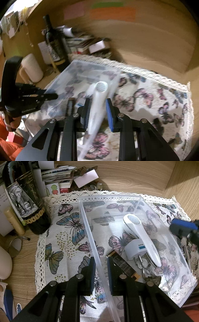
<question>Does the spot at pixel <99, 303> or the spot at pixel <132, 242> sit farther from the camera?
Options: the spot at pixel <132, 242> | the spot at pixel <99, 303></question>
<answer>the spot at pixel <132, 242></answer>
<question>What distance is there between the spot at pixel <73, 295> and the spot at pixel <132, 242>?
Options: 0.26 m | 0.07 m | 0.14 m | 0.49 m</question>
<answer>0.14 m</answer>
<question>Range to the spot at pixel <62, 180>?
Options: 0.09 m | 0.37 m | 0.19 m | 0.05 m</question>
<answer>0.19 m</answer>
